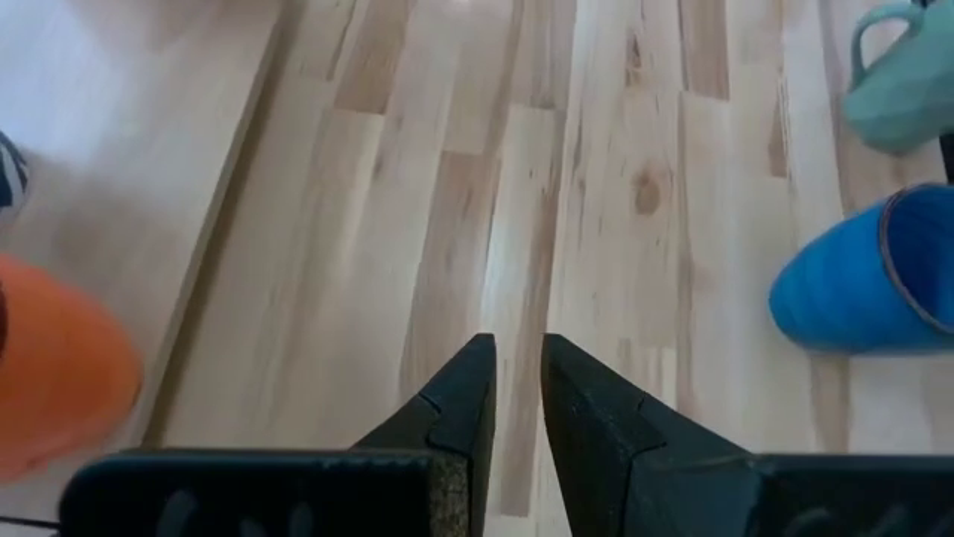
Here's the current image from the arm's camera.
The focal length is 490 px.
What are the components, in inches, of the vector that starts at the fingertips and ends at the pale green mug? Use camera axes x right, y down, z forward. (11.7, -5.7, 9.5)
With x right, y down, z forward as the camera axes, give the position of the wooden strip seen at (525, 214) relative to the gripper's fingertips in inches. (0.8, -2.4, 8.9)
